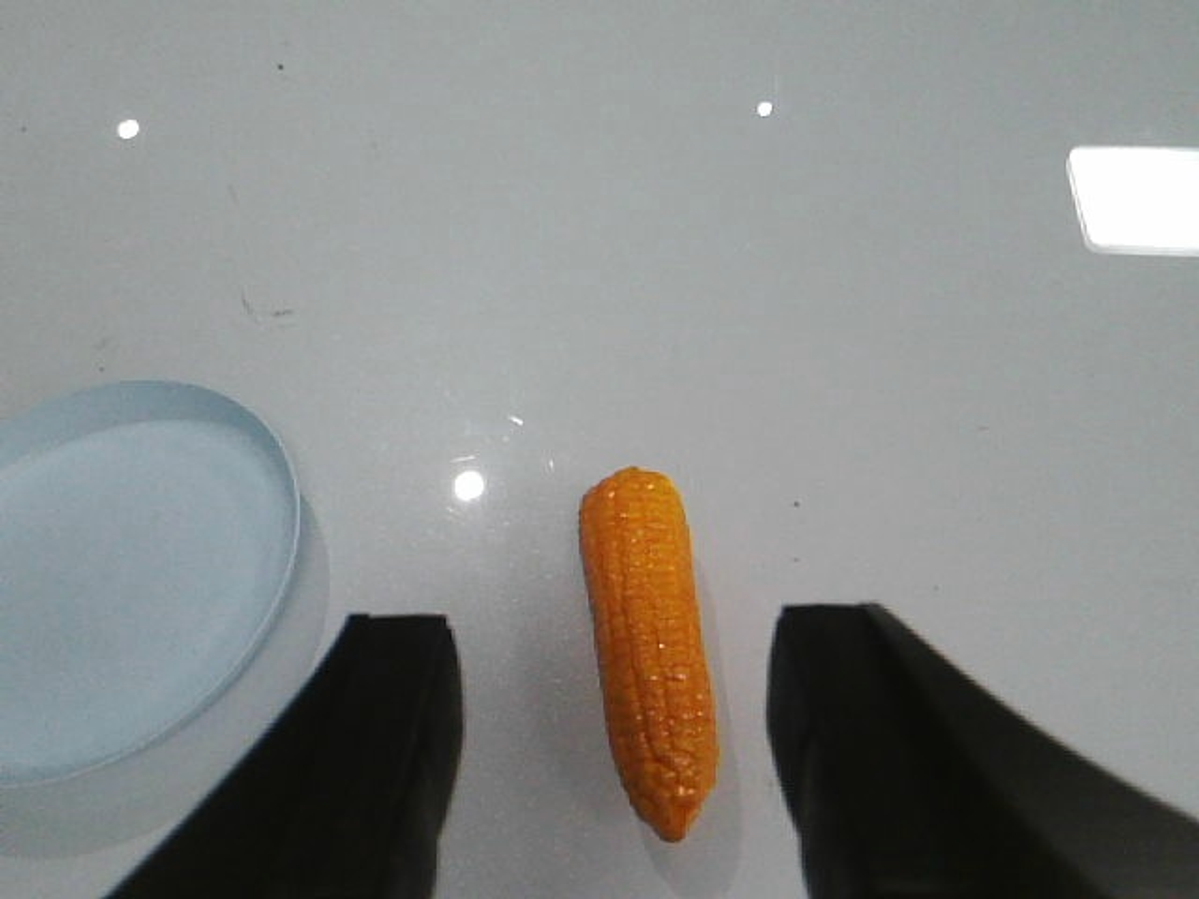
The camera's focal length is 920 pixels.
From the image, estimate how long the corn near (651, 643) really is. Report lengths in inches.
~5.3 inches

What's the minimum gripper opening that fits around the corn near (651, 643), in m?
~0.039 meters

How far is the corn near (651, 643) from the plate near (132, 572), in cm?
~23.3 centimeters

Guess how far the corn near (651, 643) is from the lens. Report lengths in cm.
~32.9 centimeters

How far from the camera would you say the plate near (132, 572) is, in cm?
~40.3 centimeters

